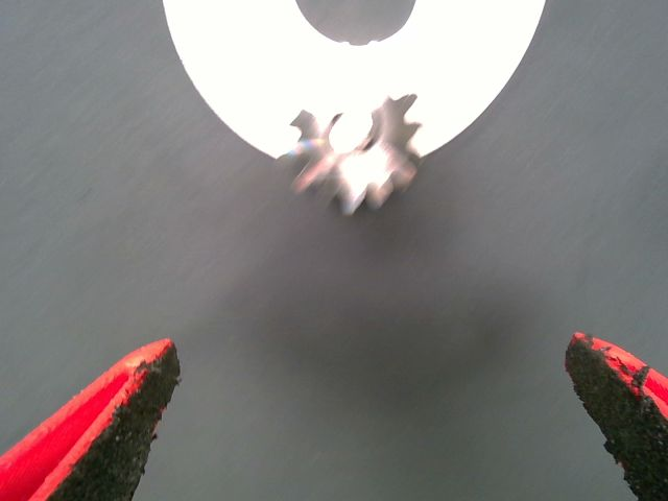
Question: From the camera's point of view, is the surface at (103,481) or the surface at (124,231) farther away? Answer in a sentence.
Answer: Comparing how far the surface at (124,231) and the surface at (103,481) are from the camera, the farther is the surface at (124,231).

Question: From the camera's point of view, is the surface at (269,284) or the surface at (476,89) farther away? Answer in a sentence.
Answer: Comparing how far the surface at (476,89) and the surface at (269,284) are from the camera, the farther is the surface at (269,284).

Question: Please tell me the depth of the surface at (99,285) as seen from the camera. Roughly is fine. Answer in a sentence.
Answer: In this image, the depth of the surface at (99,285) is roughly 176 millimetres.

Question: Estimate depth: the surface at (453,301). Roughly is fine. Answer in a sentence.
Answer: Along the camera's viewing axis, the surface at (453,301) is 172 millimetres out.

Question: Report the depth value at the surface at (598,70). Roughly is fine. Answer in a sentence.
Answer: Along the camera's viewing axis, the surface at (598,70) is 154 millimetres out.

